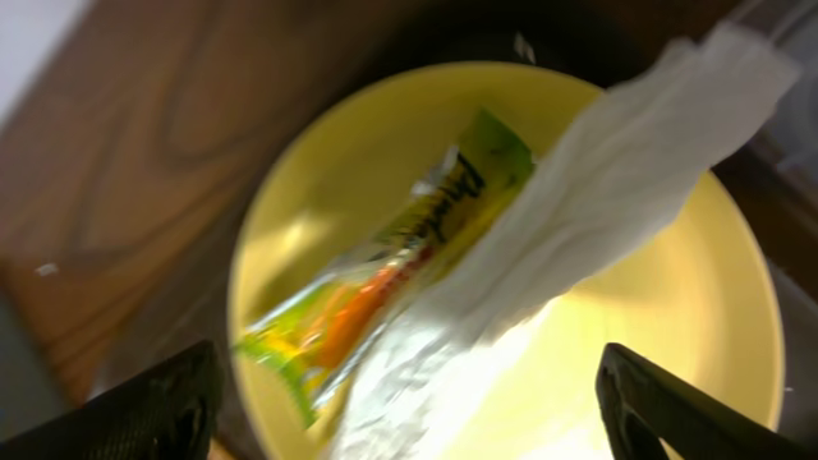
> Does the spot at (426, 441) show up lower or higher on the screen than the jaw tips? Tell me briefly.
In the photo, the spot at (426, 441) appears lower than the jaw tips.
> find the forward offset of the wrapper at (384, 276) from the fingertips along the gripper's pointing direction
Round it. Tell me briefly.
The wrapper at (384, 276): 6 centimeters.
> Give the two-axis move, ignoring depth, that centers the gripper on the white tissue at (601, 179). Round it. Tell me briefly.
5 centimeters right and 4 centimeters up, then it's aligned.
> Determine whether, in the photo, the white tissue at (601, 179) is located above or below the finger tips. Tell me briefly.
In the photo, the white tissue at (601, 179) is above the finger tips.
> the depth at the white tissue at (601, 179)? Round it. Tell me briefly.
I'd say 12 centimeters.
